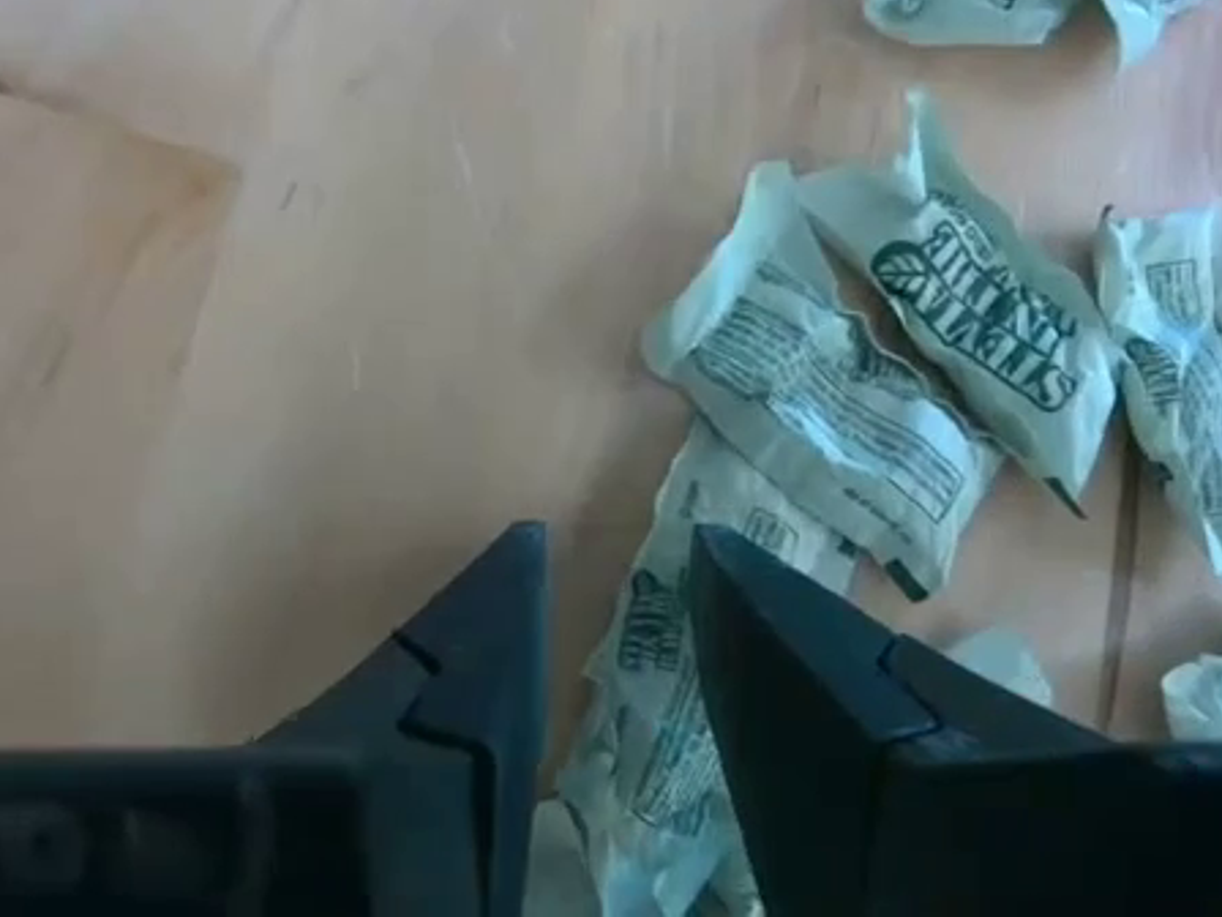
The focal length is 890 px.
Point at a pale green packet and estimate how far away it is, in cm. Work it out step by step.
Pixel: (816, 402)
Edges: (710, 258), (972, 510)
Span in pixels = √((972 − 710)² + (510 − 258)²) = 364 px
Actual span ≈ 4.8 cm
Distance = focal length × actual span / span in pixels = 890 × 4.8 / 364 = 11.7 cm
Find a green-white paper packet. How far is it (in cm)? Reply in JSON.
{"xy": [1174, 290], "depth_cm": 13.4}
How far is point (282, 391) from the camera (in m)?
0.107
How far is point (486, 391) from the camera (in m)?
0.112
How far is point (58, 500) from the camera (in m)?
0.100
